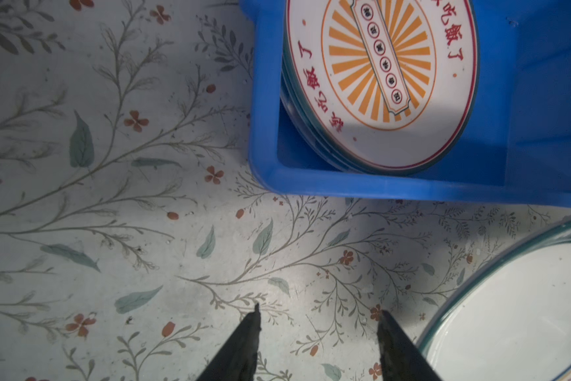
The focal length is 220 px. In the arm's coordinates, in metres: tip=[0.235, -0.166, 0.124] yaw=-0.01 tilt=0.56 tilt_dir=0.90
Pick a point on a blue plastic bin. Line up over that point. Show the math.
Blue plastic bin: pixel (536, 149)
Where the gripper would land: (267, 254)
Error right in the image ≈ 0.319 m
Error up in the image ≈ 0.101 m
Image right, in the arm's axes = (cos(yaw), sin(yaw)) = (cos(-0.01), sin(-0.01)) = (1.000, -0.010)
Image up, in the arm's axes = (-sin(yaw), cos(yaw)) = (0.010, 1.000)
Move = error right × image right + error up × image up = 0.319 × (1.000, -0.010) + 0.101 × (0.010, 1.000) = (0.320, 0.098) m
Goal = tip + move = (0.235, -0.166) + (0.320, 0.098) = (0.555, -0.068) m
Distance to move = √(0.320² + 0.098²) = 0.335 m
Lined up to begin with (within 0.02 m)? 0.335 ≥ 0.02, so no
